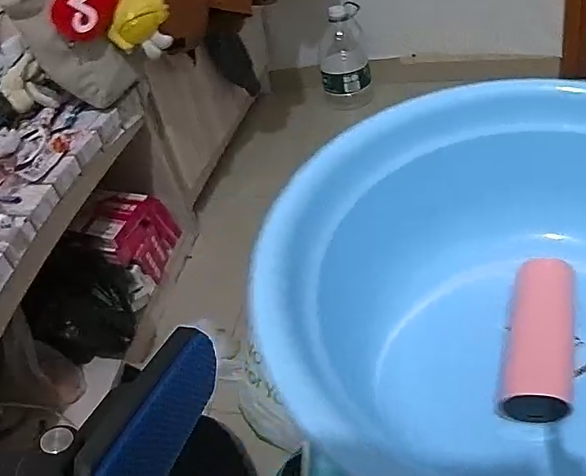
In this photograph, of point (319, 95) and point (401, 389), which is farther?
point (319, 95)

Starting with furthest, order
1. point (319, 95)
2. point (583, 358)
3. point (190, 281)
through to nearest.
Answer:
point (319, 95) > point (190, 281) > point (583, 358)

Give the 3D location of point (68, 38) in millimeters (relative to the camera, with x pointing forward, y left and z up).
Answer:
(776, 416, 326)

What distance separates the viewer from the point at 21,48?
3.123 ft

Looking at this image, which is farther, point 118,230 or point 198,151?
point 198,151

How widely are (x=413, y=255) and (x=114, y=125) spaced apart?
0.79 m

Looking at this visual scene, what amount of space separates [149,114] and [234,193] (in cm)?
40.8

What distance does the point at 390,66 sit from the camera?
1583 mm

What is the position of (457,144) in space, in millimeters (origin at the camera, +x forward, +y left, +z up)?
(272, -93, 53)

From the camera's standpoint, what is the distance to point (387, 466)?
0.13 m

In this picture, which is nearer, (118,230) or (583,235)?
(583,235)

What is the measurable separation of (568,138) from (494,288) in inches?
3.94

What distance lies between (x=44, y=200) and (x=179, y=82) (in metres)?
0.49

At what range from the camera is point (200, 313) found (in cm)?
109.2

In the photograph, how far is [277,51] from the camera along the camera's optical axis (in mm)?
1667

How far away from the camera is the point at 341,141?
0.25m

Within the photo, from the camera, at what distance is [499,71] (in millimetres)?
1480

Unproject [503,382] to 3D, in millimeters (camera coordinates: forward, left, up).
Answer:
(209, -93, -68)

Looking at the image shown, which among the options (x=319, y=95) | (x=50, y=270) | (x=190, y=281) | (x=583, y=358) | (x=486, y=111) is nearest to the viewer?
(x=583, y=358)

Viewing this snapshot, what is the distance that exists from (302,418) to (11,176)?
0.83 metres

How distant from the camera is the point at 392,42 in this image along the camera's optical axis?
5.057ft

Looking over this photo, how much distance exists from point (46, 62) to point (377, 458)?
3.062 feet

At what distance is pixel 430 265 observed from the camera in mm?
281
